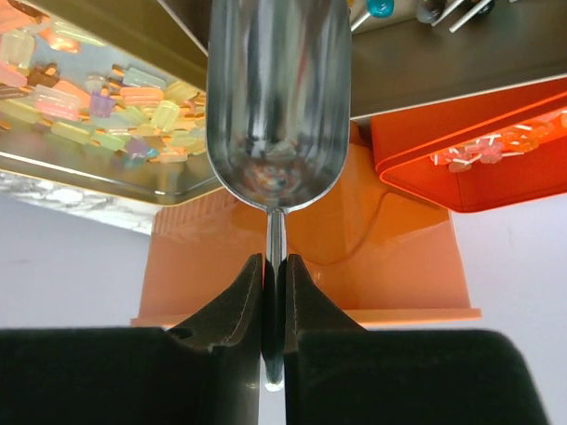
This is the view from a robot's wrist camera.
Question: Could you estimate how far point (x=82, y=297) is from the camera?
Answer: 624 millimeters

Question: Tell me the distance between the camera and point (x=292, y=21).
Answer: 125 millimeters

Question: Point (x=457, y=112) — depth?
Answer: 235 millimeters

Question: If I'm looking through this camera, how far away is point (x=469, y=42)?
Answer: 187 millimeters

